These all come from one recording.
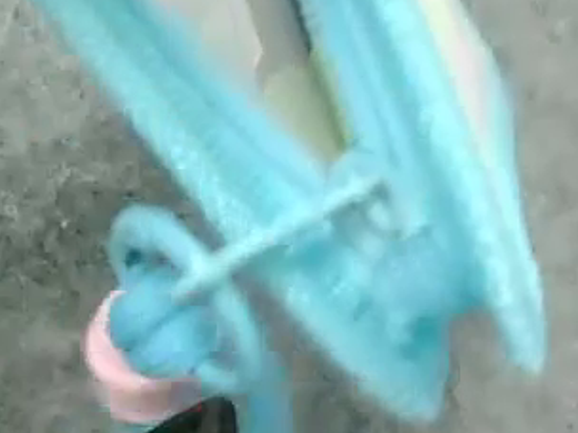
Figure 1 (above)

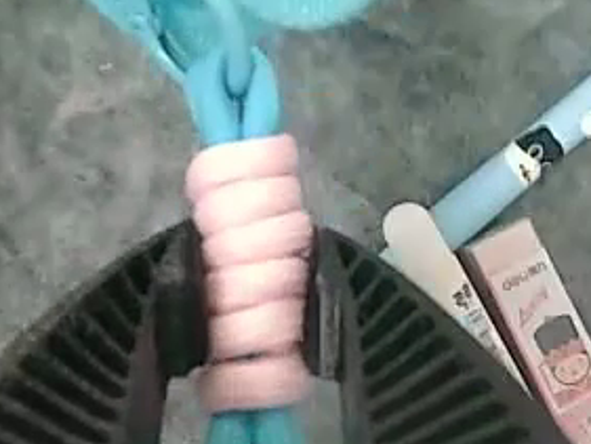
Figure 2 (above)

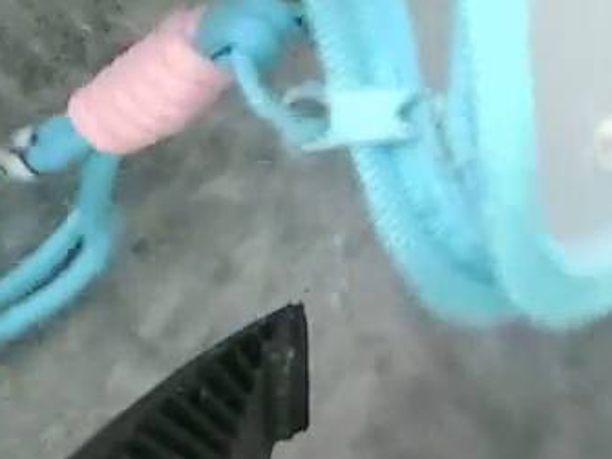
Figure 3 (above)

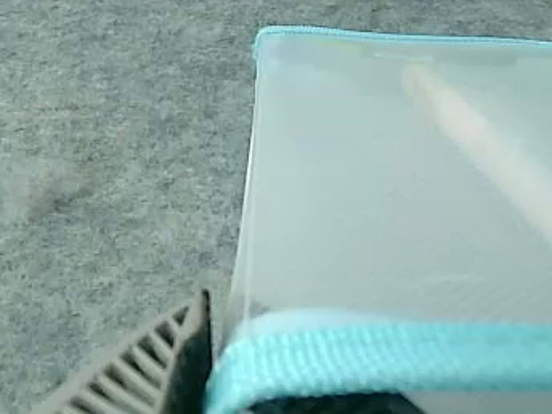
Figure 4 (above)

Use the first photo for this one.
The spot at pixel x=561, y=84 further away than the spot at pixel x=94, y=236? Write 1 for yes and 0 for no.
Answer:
1
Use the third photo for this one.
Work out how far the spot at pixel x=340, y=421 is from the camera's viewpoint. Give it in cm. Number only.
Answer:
21.7
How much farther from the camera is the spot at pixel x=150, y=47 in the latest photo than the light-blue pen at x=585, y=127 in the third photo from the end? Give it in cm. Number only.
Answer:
8.9
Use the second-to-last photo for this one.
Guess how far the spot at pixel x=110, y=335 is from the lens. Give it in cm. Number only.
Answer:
20.5
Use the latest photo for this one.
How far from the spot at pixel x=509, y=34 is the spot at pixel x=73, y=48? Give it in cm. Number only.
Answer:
18.6
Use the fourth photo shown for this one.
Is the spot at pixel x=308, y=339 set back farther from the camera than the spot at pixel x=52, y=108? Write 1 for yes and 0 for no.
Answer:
0
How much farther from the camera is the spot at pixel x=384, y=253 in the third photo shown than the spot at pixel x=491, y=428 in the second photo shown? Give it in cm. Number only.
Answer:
12.4
